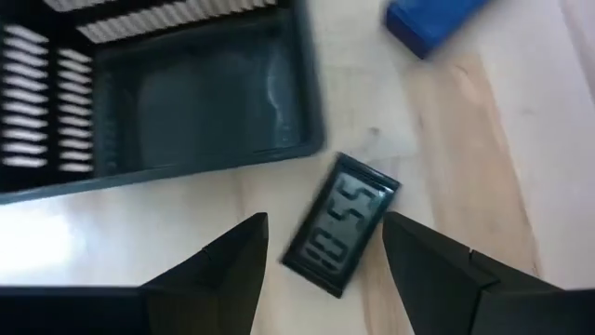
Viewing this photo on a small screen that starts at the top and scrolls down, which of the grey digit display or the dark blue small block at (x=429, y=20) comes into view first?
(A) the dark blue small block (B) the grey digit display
A
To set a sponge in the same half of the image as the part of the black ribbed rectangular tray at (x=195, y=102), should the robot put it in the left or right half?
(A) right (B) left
B
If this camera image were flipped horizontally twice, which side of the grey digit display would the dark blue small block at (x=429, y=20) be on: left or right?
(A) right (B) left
A
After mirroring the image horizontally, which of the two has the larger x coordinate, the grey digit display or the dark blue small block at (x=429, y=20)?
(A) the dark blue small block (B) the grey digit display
B
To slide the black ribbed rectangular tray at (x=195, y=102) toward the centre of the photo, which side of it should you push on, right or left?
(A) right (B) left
B
